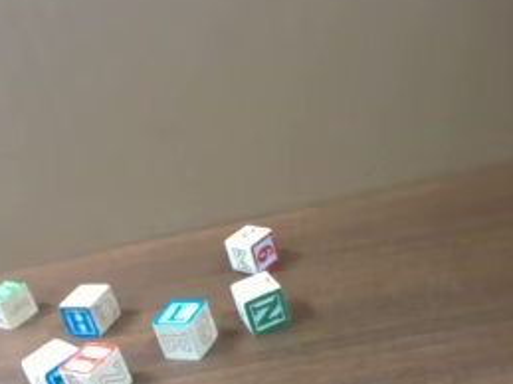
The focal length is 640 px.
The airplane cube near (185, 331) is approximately 39 mm in width.
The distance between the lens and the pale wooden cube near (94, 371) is 409 mm.
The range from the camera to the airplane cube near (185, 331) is 435 mm.
